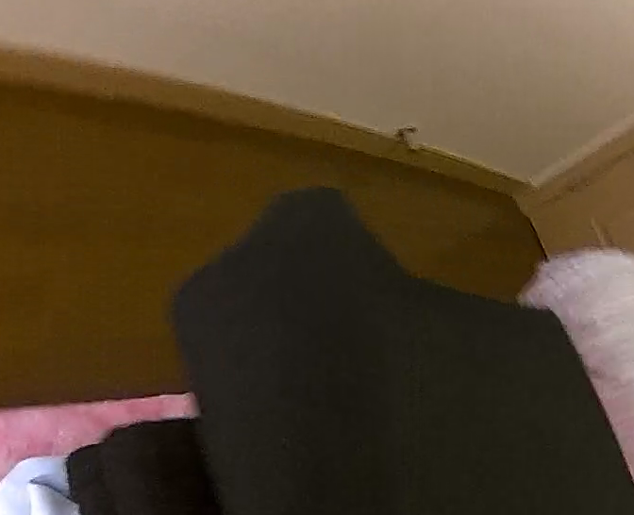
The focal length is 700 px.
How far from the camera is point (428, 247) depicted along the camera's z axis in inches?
72.01

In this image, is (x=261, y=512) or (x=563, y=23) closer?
(x=261, y=512)

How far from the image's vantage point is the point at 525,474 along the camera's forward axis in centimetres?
25.1

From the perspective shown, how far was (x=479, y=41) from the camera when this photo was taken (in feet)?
5.04

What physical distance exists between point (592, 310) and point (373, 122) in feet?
3.41

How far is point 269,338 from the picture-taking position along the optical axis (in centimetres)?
22.0

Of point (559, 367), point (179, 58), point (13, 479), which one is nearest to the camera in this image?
point (13, 479)

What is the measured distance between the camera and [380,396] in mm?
226

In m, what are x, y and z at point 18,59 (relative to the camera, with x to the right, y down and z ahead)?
(-0.536, -0.376, 1.168)

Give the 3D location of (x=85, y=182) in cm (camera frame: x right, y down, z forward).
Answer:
(-41.5, -14.5, 122.3)

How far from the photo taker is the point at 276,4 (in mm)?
1259

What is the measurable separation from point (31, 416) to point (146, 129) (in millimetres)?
1086

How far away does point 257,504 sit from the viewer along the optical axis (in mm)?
193

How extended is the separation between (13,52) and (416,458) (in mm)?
1178

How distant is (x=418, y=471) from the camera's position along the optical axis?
0.714 feet

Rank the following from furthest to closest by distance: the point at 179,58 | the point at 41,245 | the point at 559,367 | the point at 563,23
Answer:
the point at 563,23 > the point at 179,58 > the point at 41,245 > the point at 559,367

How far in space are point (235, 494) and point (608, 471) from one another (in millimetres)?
190

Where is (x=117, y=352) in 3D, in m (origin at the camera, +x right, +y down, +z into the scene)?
(-0.324, 0.146, 1.105)

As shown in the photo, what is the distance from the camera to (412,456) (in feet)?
0.72

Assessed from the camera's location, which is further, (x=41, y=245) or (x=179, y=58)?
(x=179, y=58)

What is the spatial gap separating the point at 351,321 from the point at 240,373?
0.04 meters

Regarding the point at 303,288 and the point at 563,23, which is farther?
the point at 563,23

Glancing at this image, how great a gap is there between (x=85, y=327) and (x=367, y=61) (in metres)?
0.84
